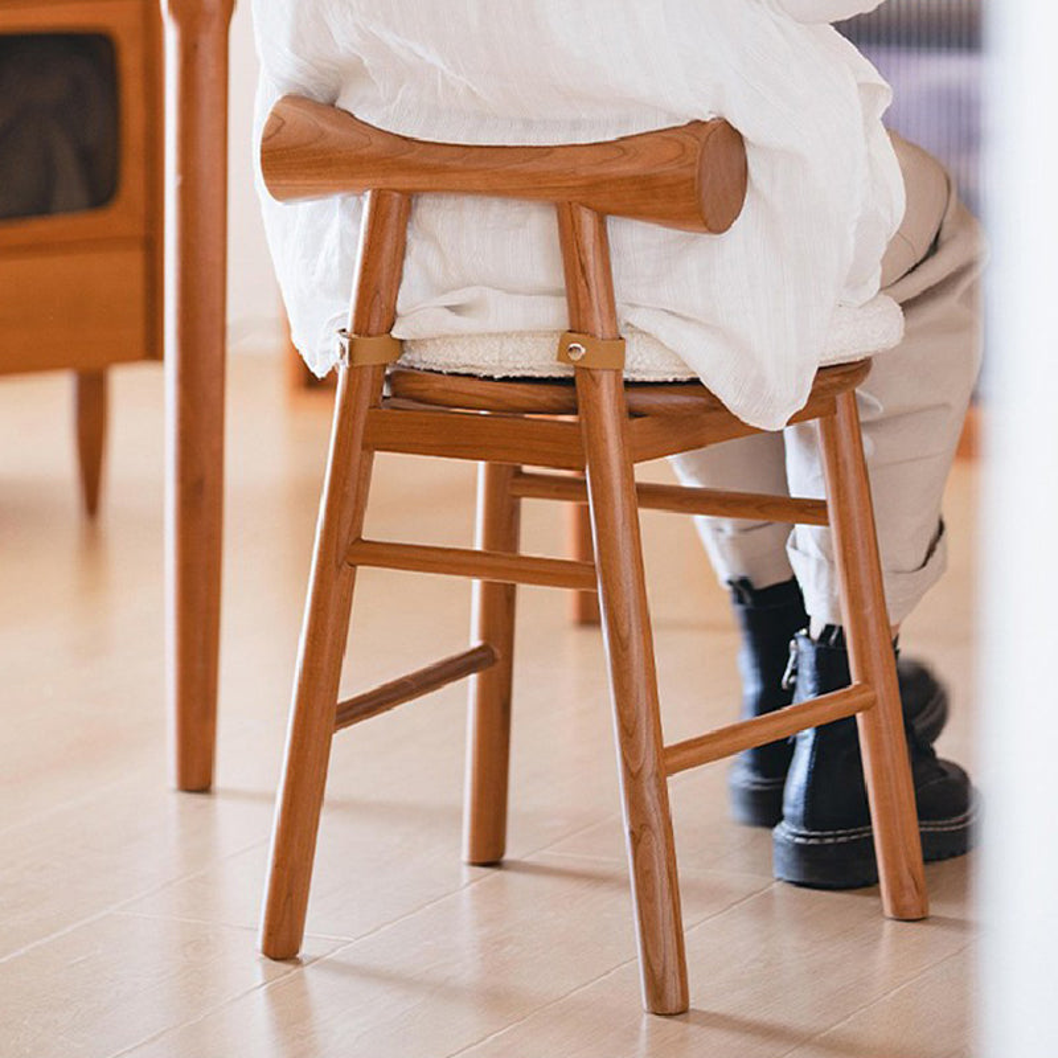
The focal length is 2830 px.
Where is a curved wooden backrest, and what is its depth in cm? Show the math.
Pixel: (550, 175)
Edges: (261, 151), (745, 183)
Size in pixels = sqrt((745 - 261)^2 + (183 - 151)^2) = 485 px
Real size ≈ 33.5 cm
Distance = focal length * real size / size in pixels = 2830 * 33.5 / 485 = 195.5 cm
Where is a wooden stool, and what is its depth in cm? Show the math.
Pixel: (611, 495)
Edges: (446, 144), (684, 1004)
Size in pixels = sqrt((684 - 446)^2 + (1004 - 144)^2) = 892 px
Real size ≈ 64.0 cm
Distance = focal length * real size / size in pixels = 2830 * 64.0 / 892 = 203.0 cm
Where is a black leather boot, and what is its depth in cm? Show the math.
Pixel: (841, 790)
Edges: (796, 636), (876, 880)
Size in pixels = sqrt((876 - 796)^2 + (880 - 636)^2) = 257 px
Real size ≈ 20.9 cm
Distance = focal length * real size / size in pixels = 2830 * 20.9 / 257 = 230.1 cm
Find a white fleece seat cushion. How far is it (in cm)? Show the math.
Pixel: (638, 349)
Edges: (400, 361), (899, 333)
Size in pixels = sqrt((899 - 400)^2 + (361 - 333)^2) = 500 px
Real size ≈ 35.7 cm
Distance = focal length * real size / size in pixels = 2830 * 35.7 / 500 = 202.1 cm
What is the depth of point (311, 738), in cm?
208.8
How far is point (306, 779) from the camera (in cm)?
209.2
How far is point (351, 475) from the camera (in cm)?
205.8
